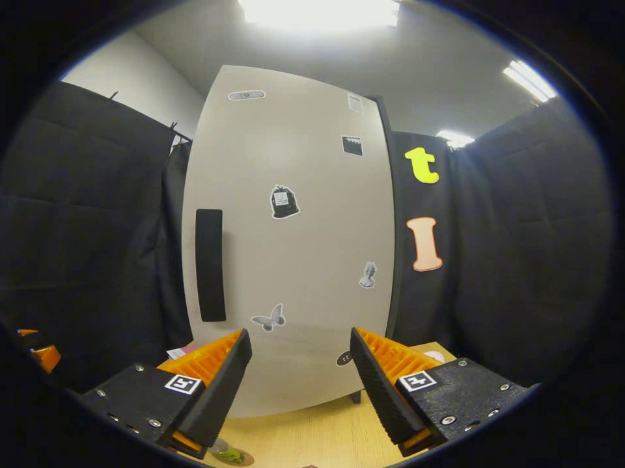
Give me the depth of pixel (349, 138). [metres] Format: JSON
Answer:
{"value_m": 0.353}
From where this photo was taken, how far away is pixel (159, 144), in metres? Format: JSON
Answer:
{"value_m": 0.934}
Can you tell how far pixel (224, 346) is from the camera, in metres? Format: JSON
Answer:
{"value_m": 0.108}
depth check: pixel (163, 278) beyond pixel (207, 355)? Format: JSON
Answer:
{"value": true}
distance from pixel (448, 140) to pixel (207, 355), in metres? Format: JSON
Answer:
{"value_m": 1.674}
